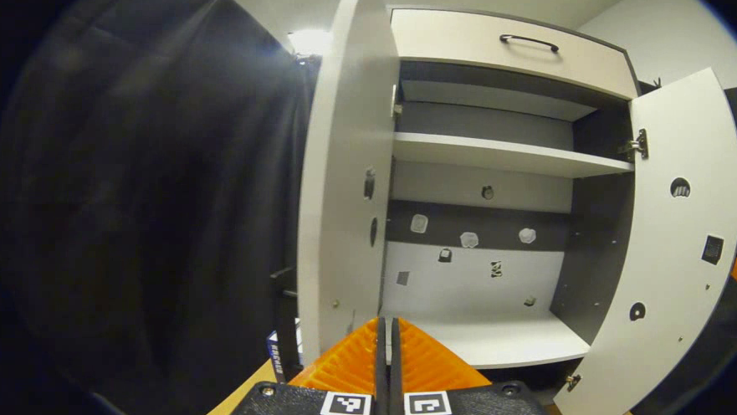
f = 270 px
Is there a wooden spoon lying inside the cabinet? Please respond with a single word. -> No
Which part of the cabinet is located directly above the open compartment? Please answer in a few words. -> A drawer with a handle
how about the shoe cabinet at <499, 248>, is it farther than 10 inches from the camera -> Yes.
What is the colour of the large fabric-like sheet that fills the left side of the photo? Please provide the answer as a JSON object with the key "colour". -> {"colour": "black"}
